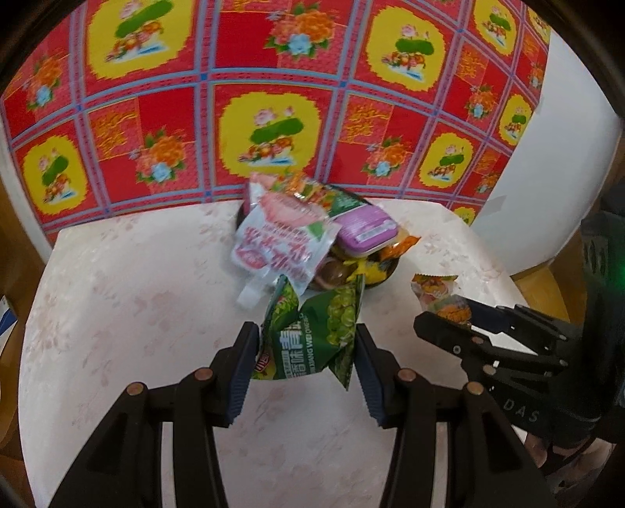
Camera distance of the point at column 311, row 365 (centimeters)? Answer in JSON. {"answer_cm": 10.3}
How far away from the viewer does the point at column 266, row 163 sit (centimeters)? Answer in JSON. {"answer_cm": 26.7}
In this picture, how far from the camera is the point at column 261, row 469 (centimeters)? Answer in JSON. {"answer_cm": 11.2}
